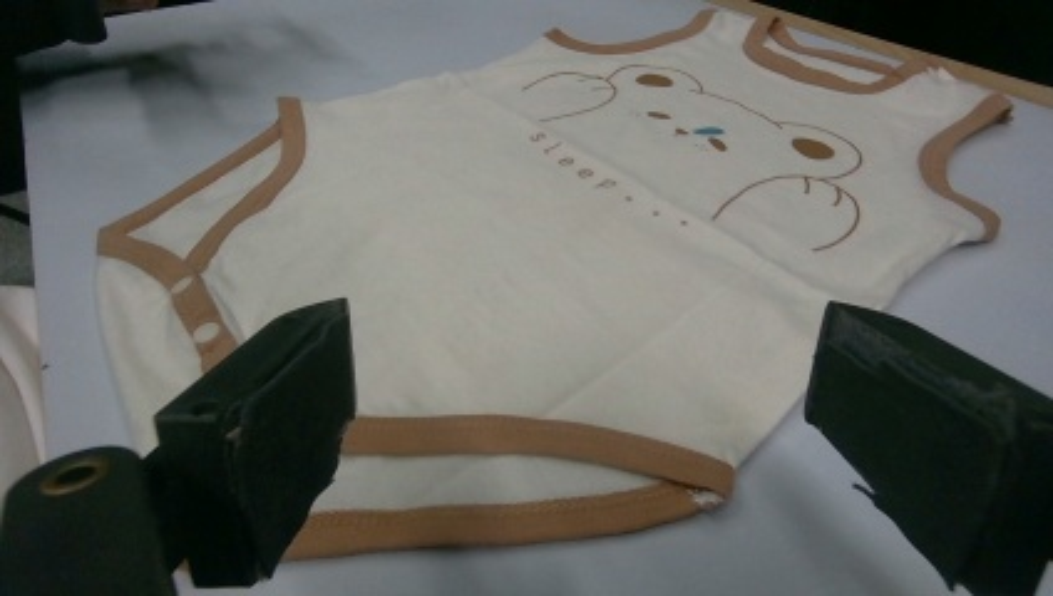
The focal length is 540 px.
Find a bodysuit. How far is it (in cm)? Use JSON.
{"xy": [587, 217], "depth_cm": 23.8}
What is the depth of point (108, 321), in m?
0.20
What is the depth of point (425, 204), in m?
0.24
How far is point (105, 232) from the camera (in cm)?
23.3
